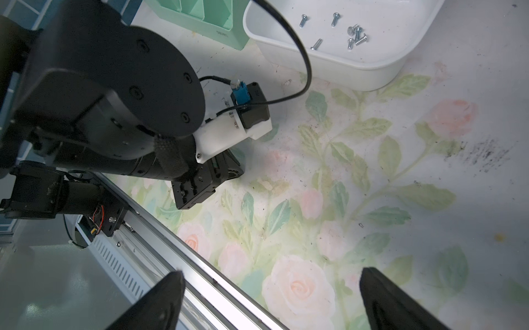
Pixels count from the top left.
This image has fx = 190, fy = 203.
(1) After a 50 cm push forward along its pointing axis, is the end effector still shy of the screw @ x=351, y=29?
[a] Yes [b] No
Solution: [b]
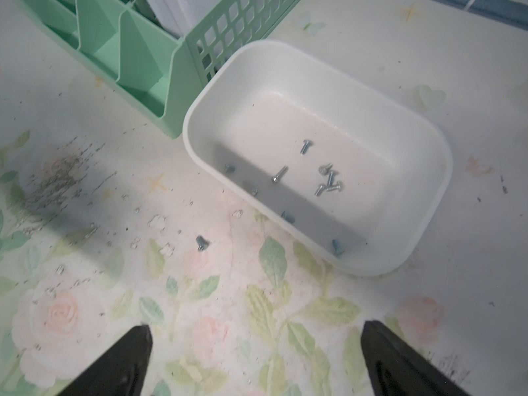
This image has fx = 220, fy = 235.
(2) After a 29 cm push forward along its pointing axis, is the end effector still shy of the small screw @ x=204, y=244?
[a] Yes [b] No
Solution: [b]
